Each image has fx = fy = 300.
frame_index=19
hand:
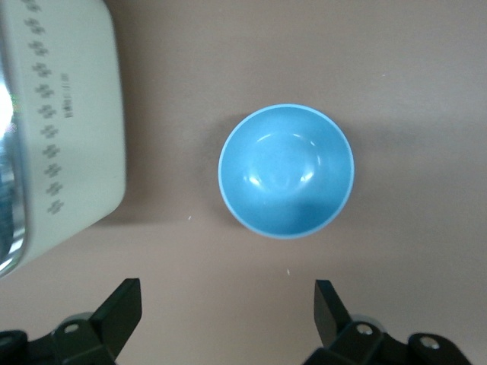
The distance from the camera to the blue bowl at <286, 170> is 32.8 centimeters.
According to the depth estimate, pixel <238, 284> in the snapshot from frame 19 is 36.7 centimeters from the camera.
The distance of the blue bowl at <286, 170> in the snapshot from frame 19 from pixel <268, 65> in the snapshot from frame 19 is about 11.6 centimeters.
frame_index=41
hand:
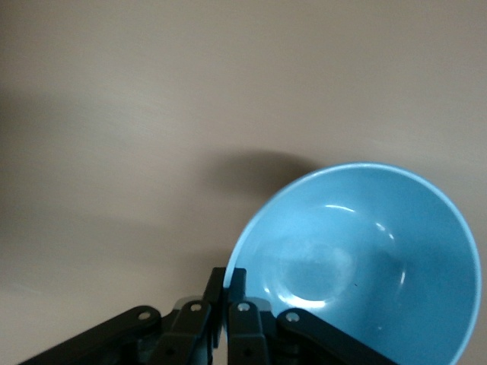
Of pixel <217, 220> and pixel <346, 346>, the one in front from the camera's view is pixel <346, 346>.
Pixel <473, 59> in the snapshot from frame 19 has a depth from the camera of 31.5 centimeters.
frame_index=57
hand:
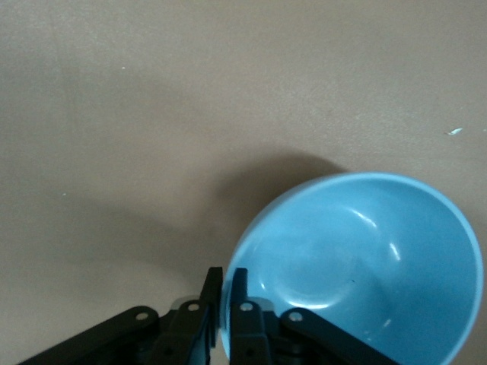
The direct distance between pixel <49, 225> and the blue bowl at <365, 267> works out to 18.8 centimeters.
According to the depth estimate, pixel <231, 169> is 16.8 centimeters from the camera.
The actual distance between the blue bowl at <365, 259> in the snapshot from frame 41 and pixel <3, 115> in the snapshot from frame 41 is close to 24.7 centimeters.
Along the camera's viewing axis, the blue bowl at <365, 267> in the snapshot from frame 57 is 18.1 centimeters out.
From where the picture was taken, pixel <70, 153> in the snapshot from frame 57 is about 15.7 centimeters away.
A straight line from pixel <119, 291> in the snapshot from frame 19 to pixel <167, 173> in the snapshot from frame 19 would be 21.8 centimeters long.
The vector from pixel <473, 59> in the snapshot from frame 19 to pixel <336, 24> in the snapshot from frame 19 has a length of 15.2 centimeters.
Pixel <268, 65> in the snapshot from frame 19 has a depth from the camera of 31.8 centimeters.
